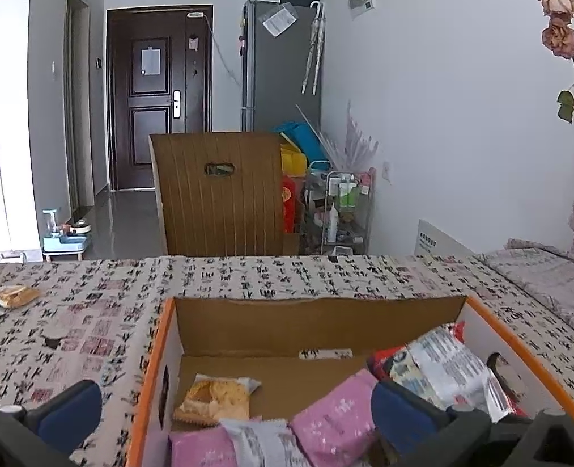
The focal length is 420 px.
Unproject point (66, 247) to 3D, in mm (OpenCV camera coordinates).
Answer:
(-1450, 65, 2537)

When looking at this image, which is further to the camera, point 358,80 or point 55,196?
point 55,196

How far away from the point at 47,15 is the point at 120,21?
1.851m

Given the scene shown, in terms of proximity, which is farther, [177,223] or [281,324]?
[177,223]

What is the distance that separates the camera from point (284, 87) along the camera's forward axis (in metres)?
2.982

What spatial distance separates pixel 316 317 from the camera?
42.4cm

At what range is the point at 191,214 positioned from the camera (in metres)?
1.168

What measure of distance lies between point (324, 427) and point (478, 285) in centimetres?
47.9

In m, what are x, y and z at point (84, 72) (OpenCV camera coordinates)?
(-1.858, -1.580, 3.484)

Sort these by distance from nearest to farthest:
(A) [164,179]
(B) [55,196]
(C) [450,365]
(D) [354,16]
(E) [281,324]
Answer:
(C) [450,365] < (E) [281,324] < (A) [164,179] < (D) [354,16] < (B) [55,196]

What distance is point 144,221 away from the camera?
11.040 ft

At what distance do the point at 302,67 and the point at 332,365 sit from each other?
2875mm

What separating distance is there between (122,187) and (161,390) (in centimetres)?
450.3

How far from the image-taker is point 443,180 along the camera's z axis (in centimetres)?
150.8

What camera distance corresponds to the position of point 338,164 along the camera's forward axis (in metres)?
2.575

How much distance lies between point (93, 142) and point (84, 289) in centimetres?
372.9

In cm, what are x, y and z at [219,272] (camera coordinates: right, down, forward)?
(-10.3, 5.9, 63.9)

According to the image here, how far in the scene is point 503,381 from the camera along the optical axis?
0.352m

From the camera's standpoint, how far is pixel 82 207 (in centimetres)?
362.1

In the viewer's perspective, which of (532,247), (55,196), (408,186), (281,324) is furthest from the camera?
(55,196)

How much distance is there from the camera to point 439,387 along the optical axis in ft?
0.954

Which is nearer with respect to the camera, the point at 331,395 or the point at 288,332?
the point at 331,395

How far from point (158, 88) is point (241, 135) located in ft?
11.927
